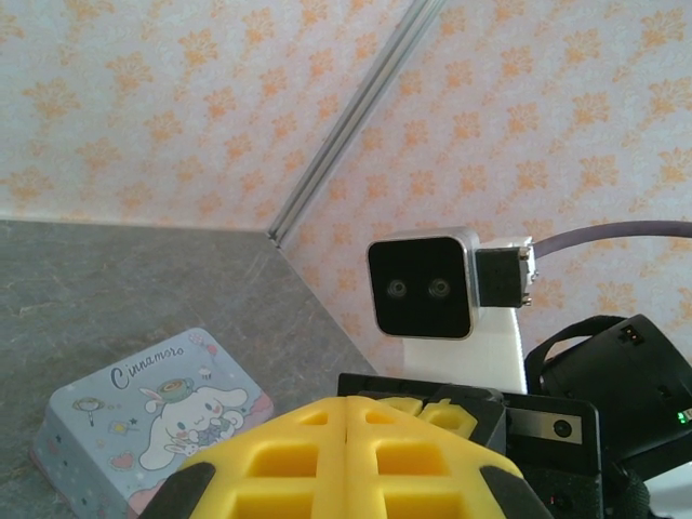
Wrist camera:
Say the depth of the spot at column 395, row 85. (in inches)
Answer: approximately 31.8 in
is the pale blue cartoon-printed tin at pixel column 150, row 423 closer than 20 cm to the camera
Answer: no
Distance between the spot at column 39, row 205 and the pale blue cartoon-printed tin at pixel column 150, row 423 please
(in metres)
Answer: approximately 0.394 m
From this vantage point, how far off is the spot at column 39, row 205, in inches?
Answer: approximately 22.7 in
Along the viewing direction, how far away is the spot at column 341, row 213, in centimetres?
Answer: approximately 88.8 cm
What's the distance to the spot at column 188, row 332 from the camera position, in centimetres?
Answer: approximately 46.0 cm
